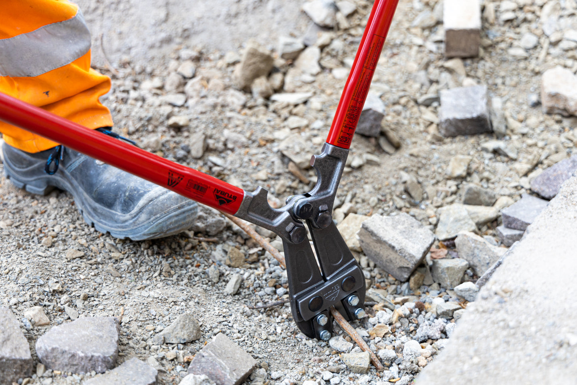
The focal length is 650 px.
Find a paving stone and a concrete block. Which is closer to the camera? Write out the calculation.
Paving stone: pixel (81, 345), depth ≈ 73.0 cm
Concrete block: pixel (395, 243), depth ≈ 92.0 cm
Depths: 73.0 < 92.0
Closer: paving stone
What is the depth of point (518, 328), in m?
0.677
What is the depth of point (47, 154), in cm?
95.6
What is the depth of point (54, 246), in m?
0.906
